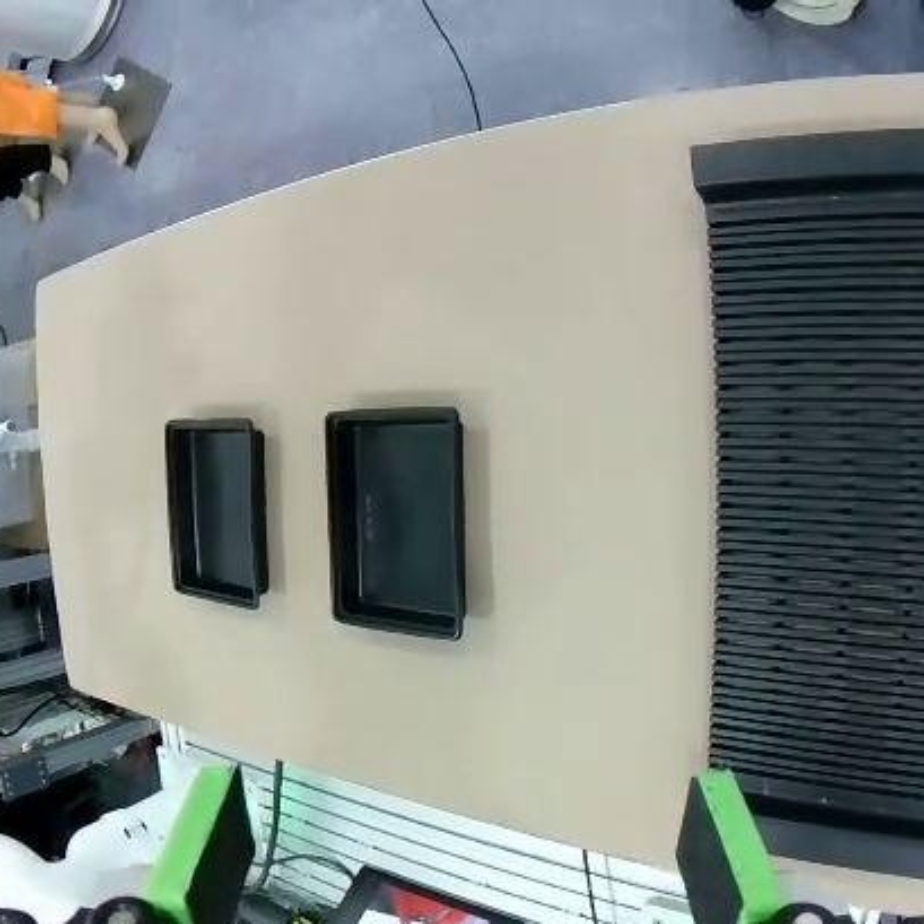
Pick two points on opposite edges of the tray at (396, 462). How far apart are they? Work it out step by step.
Physical size ≈ 18.8 cm
Edges: (393, 409), (399, 630)
Size in pixels = √((399 − 393)² + (630 − 409)²) = 221 px
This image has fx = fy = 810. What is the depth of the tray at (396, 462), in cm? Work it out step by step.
Depth = focal length × physical size ÷ size in pixels = 810 × 18.8 ÷ 221 = 68.9 cm
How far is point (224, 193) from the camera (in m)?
1.942
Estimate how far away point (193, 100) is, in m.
1.964
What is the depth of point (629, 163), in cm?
53.5
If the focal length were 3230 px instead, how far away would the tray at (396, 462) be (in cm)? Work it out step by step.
Depth = focal length × physical size ÷ size in pixels = 3230 × 18.8 ÷ 221 = 274.8 cm
